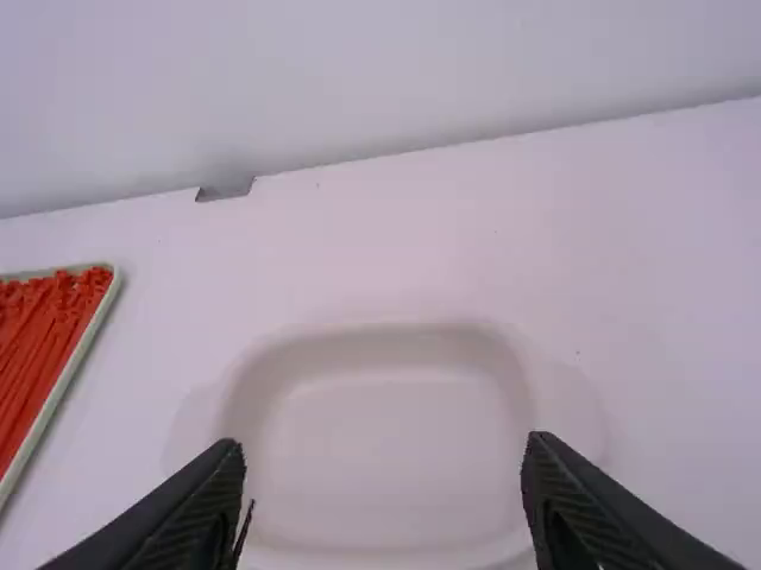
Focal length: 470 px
Give the straight-line distance between the shallow white handled dish at 392,403 and the tool tip. In centimetres, please.
21.2 cm
